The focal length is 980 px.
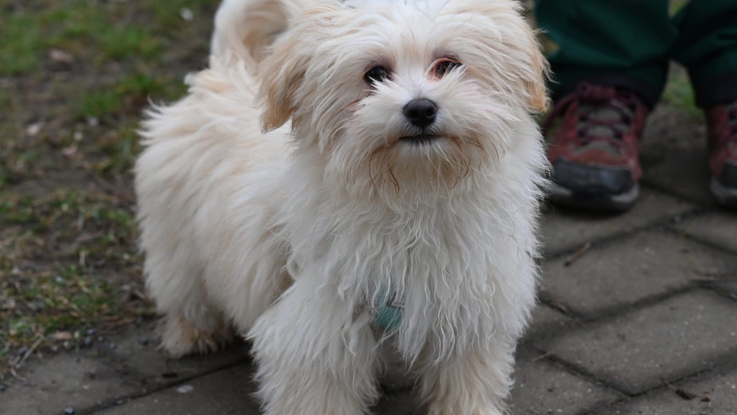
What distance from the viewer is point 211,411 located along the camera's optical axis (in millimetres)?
2539

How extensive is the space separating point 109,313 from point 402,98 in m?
1.51

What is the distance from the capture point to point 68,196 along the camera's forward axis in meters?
3.65

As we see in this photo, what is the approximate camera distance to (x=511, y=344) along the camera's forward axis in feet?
7.83

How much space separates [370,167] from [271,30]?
107 cm

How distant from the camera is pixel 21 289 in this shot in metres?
3.12

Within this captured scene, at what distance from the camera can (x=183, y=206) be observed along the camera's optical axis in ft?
8.64

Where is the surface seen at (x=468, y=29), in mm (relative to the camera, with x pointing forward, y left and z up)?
(1998, -204, 365)

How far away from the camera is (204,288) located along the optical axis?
8.99ft

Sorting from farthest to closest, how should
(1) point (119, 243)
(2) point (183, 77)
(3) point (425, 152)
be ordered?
1. (2) point (183, 77)
2. (1) point (119, 243)
3. (3) point (425, 152)

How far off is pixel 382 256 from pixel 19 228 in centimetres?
189

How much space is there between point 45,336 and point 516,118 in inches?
63.3

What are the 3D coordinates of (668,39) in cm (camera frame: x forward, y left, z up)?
(356, -110, 61)

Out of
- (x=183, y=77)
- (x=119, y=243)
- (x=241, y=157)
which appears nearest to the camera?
(x=241, y=157)

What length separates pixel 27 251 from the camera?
334cm

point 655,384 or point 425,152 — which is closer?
point 425,152

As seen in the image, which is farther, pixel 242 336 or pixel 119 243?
pixel 119 243

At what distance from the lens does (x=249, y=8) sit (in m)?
2.85

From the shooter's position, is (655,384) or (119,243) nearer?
(655,384)

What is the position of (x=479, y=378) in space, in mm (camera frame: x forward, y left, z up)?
(2334, -267, -409)

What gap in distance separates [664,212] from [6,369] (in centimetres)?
222

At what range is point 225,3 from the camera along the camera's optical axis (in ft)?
9.43

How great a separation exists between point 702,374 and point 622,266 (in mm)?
620
